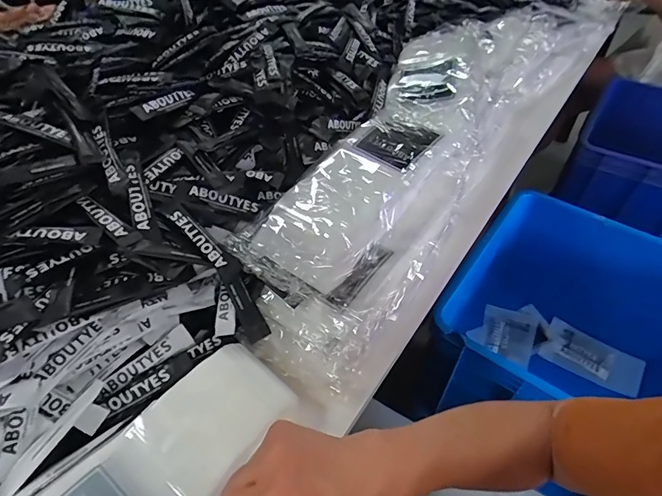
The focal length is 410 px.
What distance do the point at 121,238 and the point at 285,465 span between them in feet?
0.998

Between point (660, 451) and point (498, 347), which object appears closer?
point (660, 451)

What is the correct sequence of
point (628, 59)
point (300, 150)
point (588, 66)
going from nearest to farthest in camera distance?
1. point (300, 150)
2. point (588, 66)
3. point (628, 59)

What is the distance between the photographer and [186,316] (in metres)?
0.486

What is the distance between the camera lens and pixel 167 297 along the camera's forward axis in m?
0.466

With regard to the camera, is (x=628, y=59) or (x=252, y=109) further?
(x=628, y=59)

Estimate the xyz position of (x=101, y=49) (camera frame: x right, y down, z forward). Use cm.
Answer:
(-35.0, -30.2, 62.7)

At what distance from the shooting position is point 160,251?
44.4 centimetres

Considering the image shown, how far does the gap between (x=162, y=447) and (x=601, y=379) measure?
922 millimetres

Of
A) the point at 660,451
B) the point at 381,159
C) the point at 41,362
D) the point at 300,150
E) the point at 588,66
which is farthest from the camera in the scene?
the point at 588,66

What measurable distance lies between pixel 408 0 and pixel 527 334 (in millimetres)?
779

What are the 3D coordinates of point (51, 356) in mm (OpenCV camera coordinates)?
(-278, 108, 411)

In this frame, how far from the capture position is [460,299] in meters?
1.007

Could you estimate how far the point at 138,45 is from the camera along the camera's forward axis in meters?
0.623

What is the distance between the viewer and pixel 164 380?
431 millimetres

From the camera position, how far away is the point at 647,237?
2.490 feet

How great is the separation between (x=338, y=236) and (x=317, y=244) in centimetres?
2.4

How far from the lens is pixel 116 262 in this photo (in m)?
0.442

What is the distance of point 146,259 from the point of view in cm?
43.5

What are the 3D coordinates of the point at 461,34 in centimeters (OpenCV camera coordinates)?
(23.3, -38.2, 73.6)

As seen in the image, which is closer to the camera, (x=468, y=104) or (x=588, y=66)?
(x=468, y=104)

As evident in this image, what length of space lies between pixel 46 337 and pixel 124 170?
0.638ft

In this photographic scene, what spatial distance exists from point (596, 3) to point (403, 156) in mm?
1189
